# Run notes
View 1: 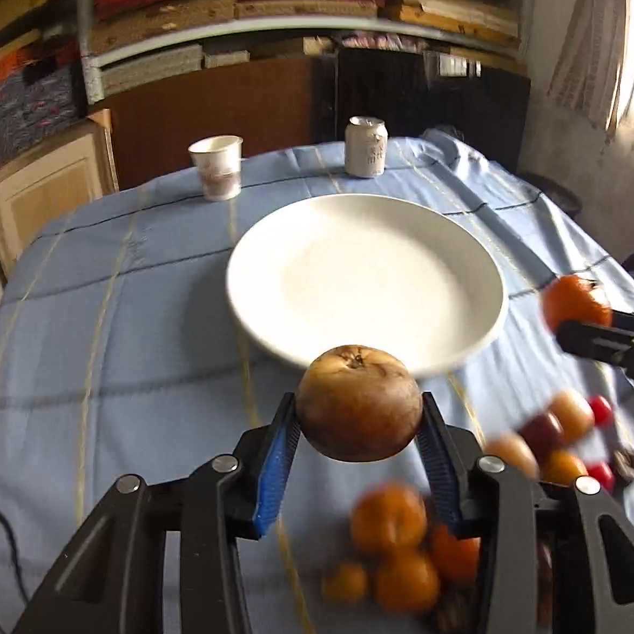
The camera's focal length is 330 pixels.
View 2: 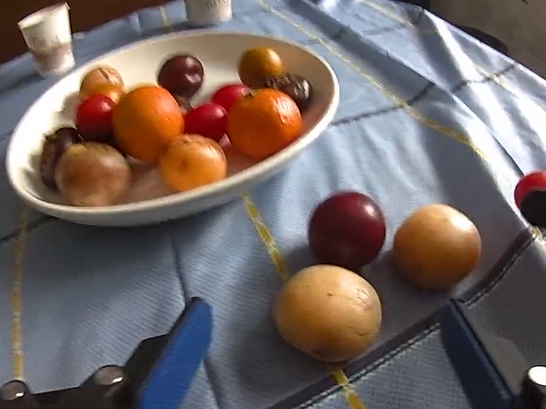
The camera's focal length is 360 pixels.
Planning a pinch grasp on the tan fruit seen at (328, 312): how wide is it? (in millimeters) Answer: The real-world width of the tan fruit seen at (328, 312) is close to 43 mm.
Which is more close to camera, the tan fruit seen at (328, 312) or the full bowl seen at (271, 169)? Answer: Comparing how far the tan fruit seen at (328, 312) and the full bowl seen at (271, 169) are from the camera, the nearer is the tan fruit.
